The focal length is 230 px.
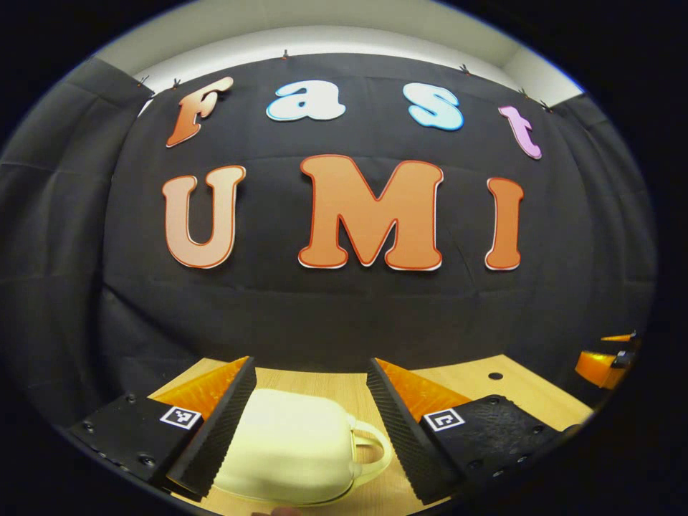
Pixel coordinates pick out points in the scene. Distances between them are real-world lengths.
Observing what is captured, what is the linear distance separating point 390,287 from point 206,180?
2.140 ft

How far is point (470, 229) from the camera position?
0.586 meters

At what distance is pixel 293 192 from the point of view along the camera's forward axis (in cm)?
57.3

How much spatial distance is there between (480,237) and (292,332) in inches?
24.99

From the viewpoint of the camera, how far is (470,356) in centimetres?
66.0

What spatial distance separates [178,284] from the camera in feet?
1.896

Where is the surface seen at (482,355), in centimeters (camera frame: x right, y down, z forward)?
(52.5, 39.3, 66.1)

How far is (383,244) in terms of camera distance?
0.587 meters

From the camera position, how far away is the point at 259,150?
0.565 meters

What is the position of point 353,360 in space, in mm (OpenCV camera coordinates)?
(38, 354, 640)

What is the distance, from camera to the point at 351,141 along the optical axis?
0.577m

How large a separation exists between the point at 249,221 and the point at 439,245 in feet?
1.724

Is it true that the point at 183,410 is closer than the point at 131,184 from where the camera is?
Yes

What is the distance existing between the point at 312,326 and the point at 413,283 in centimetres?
31.3

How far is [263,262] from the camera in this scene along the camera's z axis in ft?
1.917

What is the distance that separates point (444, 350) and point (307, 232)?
605 millimetres

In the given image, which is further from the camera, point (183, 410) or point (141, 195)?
point (141, 195)

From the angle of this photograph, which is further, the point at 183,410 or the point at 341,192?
the point at 341,192

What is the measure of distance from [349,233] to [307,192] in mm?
165

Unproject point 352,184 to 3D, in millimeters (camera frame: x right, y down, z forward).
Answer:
(25, -216, 568)

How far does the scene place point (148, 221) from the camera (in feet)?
1.843
